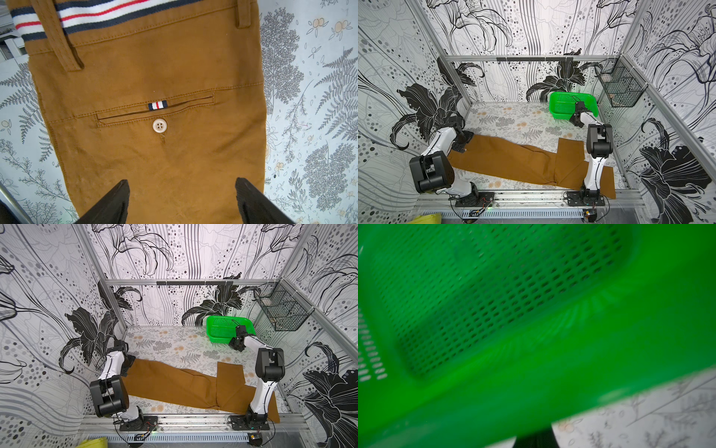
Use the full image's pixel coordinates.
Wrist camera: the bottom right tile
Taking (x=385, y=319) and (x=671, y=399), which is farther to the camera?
(x=385, y=319)

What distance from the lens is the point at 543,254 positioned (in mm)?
127

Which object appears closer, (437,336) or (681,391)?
(681,391)

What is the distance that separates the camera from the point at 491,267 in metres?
0.14

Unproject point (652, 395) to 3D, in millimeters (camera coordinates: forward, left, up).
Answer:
(115, -108, -51)

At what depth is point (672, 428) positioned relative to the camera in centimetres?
11.3

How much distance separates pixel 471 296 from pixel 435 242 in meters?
0.08

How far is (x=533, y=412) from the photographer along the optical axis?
0.06 meters

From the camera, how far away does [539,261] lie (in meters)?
0.13

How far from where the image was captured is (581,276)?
12.4cm

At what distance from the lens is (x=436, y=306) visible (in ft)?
0.53

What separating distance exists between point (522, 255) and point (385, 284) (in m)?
0.20

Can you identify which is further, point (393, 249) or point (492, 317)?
point (393, 249)

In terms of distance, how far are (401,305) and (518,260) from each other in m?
0.17

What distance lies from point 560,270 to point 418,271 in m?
0.18

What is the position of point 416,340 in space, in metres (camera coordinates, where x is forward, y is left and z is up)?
(0.174, 0.165, -0.006)

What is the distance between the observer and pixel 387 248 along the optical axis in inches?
6.61
